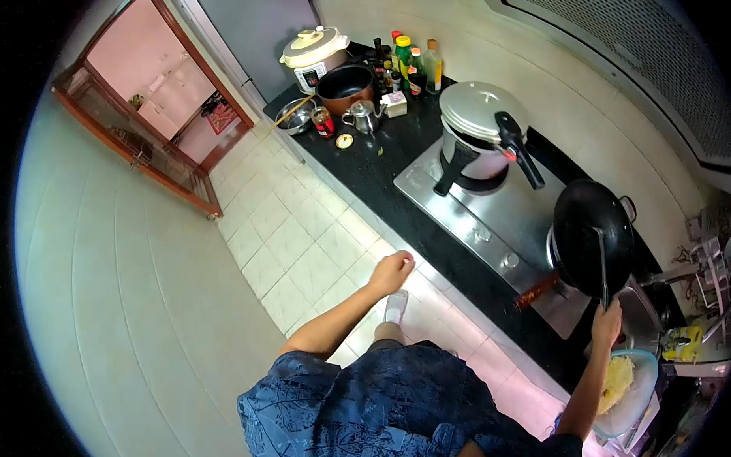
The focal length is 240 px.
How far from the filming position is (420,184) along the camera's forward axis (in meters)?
0.724

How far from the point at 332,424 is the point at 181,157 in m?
2.509

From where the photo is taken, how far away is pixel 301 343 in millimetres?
393

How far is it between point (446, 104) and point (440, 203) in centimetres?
30.5

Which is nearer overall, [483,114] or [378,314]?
[483,114]

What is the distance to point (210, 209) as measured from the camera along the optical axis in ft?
5.827

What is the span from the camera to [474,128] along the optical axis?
49.8cm

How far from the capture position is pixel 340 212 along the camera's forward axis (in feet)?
5.254

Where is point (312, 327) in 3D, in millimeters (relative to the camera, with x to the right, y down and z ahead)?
(-100, 182, 413)

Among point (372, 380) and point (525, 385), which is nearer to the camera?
point (372, 380)

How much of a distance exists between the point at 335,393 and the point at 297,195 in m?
1.643

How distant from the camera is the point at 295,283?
1508 mm

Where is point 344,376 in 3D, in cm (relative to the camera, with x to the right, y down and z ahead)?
(-2.7, 16.9, 24.0)

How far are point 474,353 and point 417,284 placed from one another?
0.526m

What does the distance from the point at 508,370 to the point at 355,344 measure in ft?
2.957

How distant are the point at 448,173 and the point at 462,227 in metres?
0.239

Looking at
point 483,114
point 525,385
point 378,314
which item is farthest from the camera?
point 378,314

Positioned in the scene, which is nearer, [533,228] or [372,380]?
[372,380]

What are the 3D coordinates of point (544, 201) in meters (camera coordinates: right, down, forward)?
(0.525, -0.082, 0.571)

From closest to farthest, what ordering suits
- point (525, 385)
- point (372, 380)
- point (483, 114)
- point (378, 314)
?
point (372, 380) → point (483, 114) → point (525, 385) → point (378, 314)

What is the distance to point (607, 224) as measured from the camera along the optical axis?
1.508 ft

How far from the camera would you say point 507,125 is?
18.38 inches

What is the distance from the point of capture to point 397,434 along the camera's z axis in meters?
0.141
